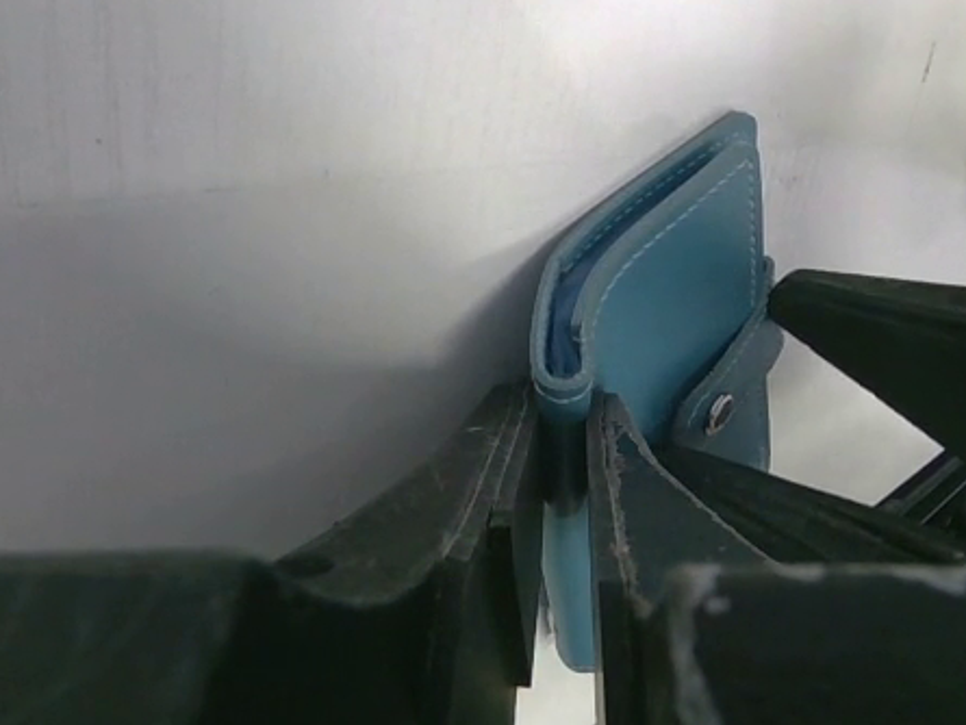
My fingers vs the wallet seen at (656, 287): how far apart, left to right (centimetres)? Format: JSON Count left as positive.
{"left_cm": -1.7}
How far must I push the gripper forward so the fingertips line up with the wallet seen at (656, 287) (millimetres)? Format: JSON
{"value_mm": 20}
